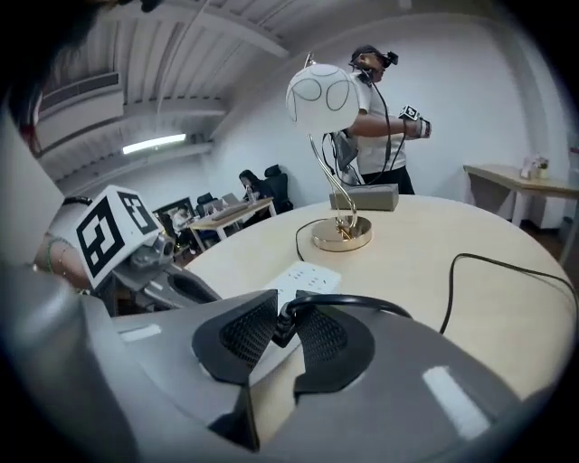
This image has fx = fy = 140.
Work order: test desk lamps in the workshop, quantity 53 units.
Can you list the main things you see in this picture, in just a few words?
Lamp, power strip, cables, tables, gripper, people.
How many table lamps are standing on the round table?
There is one table lamp on the round table.
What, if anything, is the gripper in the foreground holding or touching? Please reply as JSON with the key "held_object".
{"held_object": "black cable"}
Work out how far the grey box near (364, 196) is from the camera's viewpoint. Use mm. A rough figure will do.
422 millimeters.
Who's closer to the camera, pixel (278, 222) or pixel (314, 276)?
Pixel (314, 276).
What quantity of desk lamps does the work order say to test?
The work order says to test 53 units.
